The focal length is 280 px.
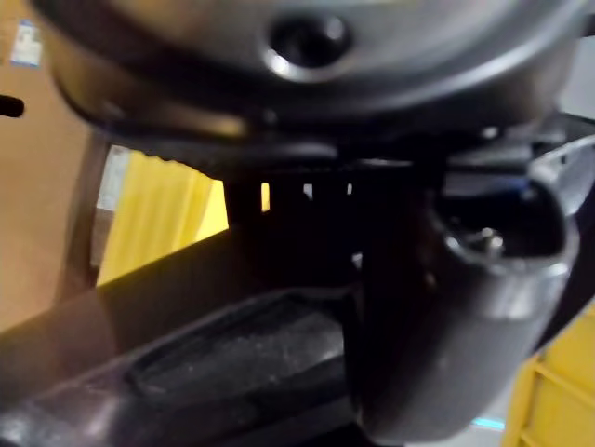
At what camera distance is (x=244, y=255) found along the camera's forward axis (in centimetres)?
8.2

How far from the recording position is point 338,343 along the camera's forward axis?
0.273ft

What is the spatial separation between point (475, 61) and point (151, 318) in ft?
0.308

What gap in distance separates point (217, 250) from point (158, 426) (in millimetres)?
62

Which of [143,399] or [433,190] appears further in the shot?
[143,399]

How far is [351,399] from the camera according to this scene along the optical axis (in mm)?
80

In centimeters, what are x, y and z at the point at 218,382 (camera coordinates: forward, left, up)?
(8.6, 2.8, -4.4)

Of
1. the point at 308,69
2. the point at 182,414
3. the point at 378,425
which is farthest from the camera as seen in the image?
the point at 182,414

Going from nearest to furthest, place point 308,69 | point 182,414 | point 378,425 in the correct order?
point 308,69 < point 378,425 < point 182,414

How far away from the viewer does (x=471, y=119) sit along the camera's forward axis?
0.046 metres

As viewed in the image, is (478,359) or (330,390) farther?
(330,390)

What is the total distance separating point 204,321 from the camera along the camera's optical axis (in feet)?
0.255

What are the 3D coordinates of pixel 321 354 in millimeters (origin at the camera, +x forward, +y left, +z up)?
(84, -3, -35)

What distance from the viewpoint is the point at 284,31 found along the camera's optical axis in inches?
1.56

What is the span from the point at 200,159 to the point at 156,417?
0.087 metres

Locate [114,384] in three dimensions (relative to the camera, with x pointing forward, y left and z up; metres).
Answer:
(0.082, 0.058, -0.043)

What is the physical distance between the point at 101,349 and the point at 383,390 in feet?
0.257

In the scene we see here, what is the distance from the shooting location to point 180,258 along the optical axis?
0.086m

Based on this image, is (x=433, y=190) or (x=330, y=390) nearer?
(x=433, y=190)

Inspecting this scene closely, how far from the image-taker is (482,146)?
4.8 cm

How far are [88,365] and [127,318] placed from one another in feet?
0.053

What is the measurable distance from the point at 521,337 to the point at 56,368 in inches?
4.59

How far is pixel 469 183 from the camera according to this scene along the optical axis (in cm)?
4.9
